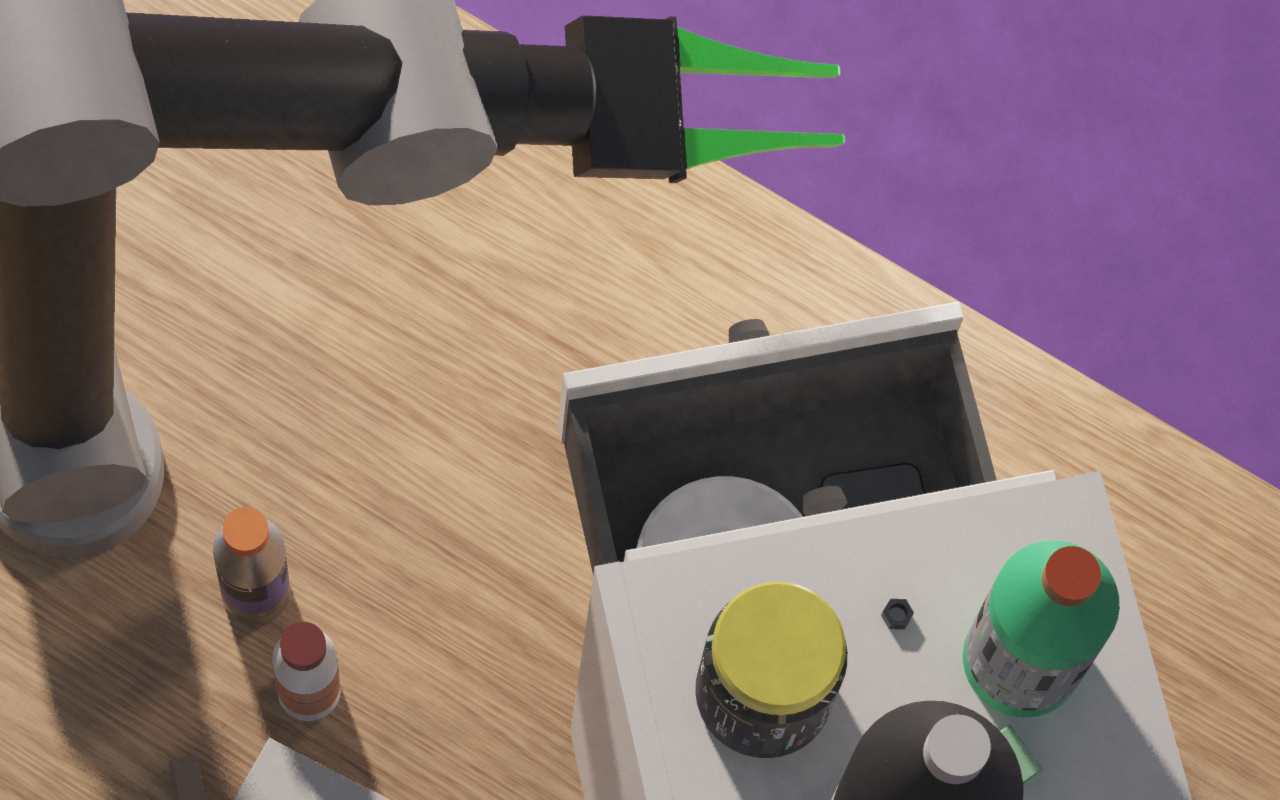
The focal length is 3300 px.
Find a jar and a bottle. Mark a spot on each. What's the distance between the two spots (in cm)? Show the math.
Jar: pixel (771, 669), depth ≈ 180.0 cm
Bottle: pixel (306, 672), depth ≈ 217.1 cm
Gap in the image plane ≈ 29.2 cm
Depth gap = 217.1 − 180.0 = 37.1 cm
Straight-line distance = √(gap in the image plane² + depth gap²) = √(29.2² + 37.1²) = 47.2 cm
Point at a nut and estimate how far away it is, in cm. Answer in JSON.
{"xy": [901, 605], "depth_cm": 191.6}
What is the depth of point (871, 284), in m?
2.40
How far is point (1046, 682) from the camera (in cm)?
183.4
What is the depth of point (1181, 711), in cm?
229.6
